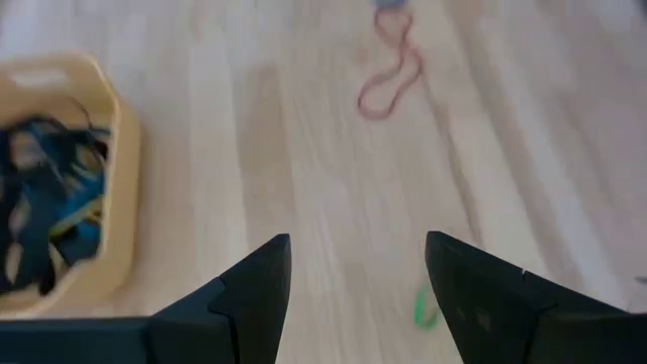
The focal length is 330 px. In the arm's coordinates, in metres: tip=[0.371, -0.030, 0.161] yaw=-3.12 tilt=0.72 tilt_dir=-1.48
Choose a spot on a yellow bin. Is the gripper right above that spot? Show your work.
Yellow bin: at (55, 85)
Where the gripper would land: (352, 284)
Offset right in the picture ≈ -0.257 m
Offset up in the picture ≈ 0.167 m
Picture right, in the arm's axes = (cos(yaw), sin(yaw)) = (cos(-3.12), sin(-3.12)) = (-1.000, -0.022)
Picture up, in the arm's axes = (-sin(yaw), cos(yaw)) = (0.022, -1.000)
Move = offset right * picture right + offset up * picture up = -0.257 * (-1.000, -0.022) + 0.167 * (0.022, -1.000) = (0.261, -0.161) m
Goal = tip + move = (0.371, -0.030) + (0.261, -0.161) = (0.632, -0.191) m
Distance to move = sqrt(0.261^2 + (-0.161)^2) = 0.307 m
Lined up (within 0.02 m)? 0.307 >= 0.02, so no
